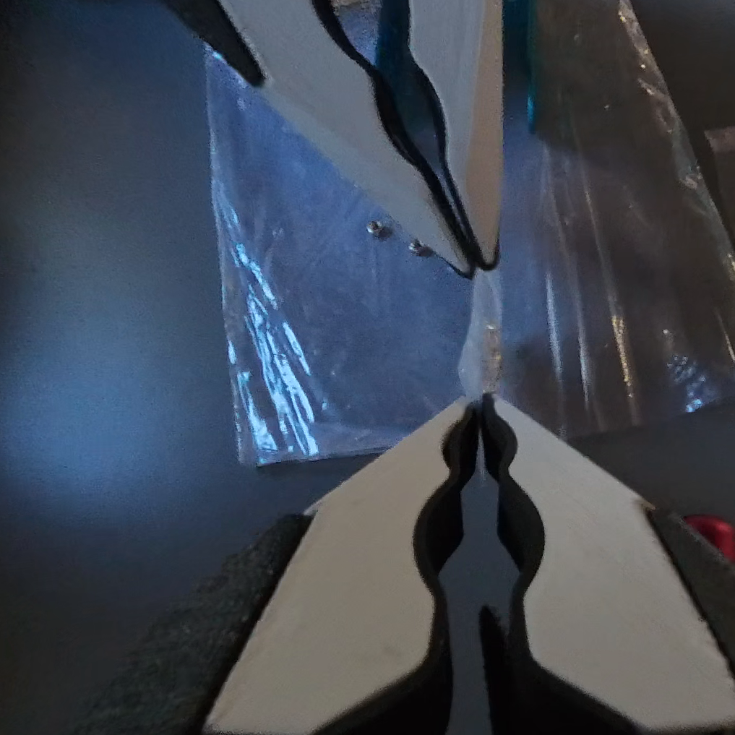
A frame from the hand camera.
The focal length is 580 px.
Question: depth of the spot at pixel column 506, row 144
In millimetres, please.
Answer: 227 mm

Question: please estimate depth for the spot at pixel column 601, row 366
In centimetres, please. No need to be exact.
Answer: 18 cm

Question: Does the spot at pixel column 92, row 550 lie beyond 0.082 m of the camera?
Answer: yes

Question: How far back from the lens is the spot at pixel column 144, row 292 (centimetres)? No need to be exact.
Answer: 24 cm

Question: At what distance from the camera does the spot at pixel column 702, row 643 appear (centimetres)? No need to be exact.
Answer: 6 cm

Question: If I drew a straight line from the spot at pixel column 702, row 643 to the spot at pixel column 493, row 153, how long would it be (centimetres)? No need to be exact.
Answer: 12 cm

